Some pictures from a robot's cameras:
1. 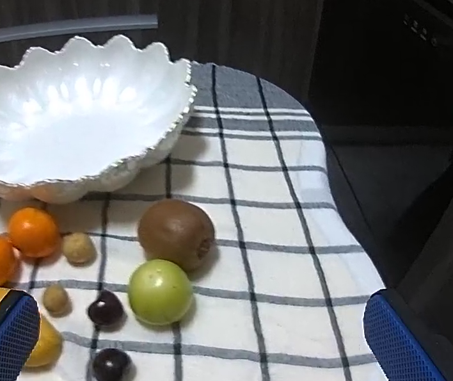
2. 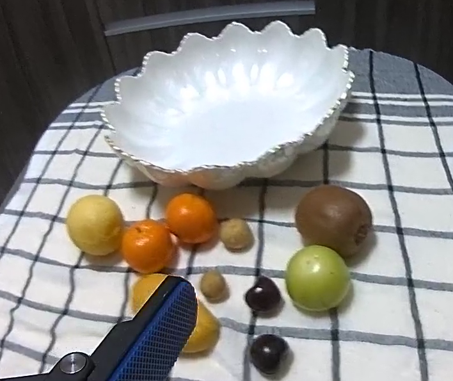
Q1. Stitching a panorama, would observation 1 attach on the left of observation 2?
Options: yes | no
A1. no

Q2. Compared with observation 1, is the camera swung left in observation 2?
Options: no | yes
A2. yes

